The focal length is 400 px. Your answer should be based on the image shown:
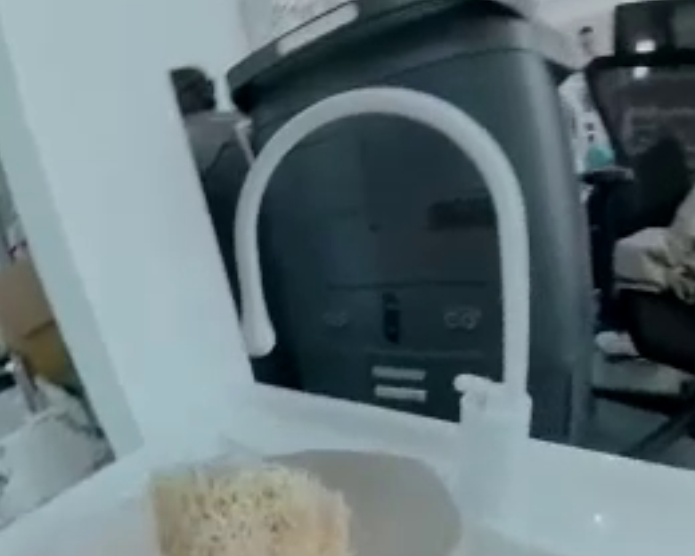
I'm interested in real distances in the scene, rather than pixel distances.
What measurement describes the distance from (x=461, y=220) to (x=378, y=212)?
132 millimetres

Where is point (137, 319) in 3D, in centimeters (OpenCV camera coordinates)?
(-29.6, 5.1, 52.2)

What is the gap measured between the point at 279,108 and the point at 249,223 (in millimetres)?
489

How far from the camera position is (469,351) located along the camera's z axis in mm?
656

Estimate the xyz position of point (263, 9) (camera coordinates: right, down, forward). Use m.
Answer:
(-0.343, -1.371, 1.926)

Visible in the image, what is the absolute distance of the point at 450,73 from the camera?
579mm

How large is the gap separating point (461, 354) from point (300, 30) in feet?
1.798

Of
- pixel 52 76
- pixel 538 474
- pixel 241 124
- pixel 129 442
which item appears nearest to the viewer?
pixel 538 474

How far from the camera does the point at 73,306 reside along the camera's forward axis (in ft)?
1.656

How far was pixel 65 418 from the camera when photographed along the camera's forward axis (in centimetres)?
65.3

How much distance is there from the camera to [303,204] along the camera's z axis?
74.7 centimetres

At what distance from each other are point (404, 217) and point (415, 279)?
9.8 cm

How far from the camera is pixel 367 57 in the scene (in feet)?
2.016

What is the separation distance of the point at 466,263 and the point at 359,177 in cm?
21.4

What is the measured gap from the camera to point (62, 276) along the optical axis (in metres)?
0.493

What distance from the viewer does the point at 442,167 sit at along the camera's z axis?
2.014 ft

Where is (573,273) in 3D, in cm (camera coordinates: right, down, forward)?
(35.4, -1.7, 64.0)

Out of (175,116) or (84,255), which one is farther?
(175,116)

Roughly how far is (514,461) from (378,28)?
0.565 m

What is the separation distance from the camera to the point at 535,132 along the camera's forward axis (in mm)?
587

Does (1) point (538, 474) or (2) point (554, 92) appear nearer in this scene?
(1) point (538, 474)

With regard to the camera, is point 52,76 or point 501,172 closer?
point 501,172

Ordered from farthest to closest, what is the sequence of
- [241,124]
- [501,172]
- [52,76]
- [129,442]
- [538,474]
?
1. [241,124]
2. [129,442]
3. [52,76]
4. [538,474]
5. [501,172]
